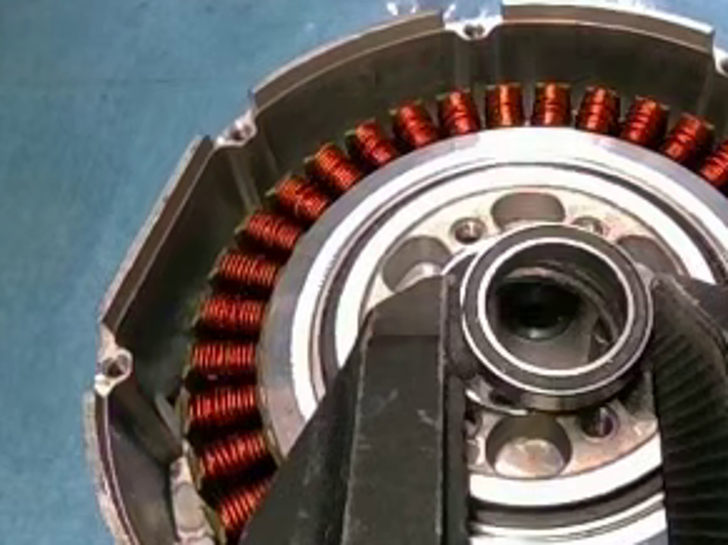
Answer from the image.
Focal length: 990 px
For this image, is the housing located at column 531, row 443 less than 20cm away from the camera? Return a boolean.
True
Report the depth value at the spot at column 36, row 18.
19.7cm.
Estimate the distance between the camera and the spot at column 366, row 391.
7.9cm.
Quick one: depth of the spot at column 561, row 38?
13.1cm.
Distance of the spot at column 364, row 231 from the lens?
11.9cm.
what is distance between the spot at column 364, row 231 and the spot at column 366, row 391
4.3cm.
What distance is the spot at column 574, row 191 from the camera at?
11.8cm.
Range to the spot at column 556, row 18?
13.0cm.
